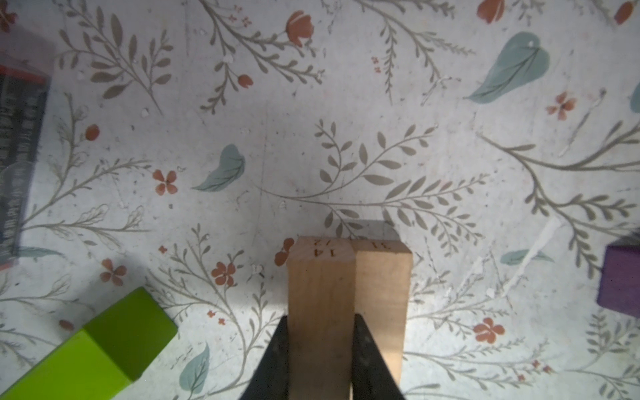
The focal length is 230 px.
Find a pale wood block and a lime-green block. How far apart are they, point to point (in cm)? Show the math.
Pale wood block: at (321, 261), depth ≈ 7.9 cm
Lime-green block: at (107, 354), depth ≈ 9.4 cm
Offset in the image plane ≈ 9.8 cm
Depth offset = 9.4 − 7.9 = 1.5 cm
Straight-line distance = √(offset in the image plane² + depth offset²) = √(9.8² + 1.5²) = 9.9 cm
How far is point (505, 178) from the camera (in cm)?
10.1
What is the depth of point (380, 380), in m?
0.063
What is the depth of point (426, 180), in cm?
10.3
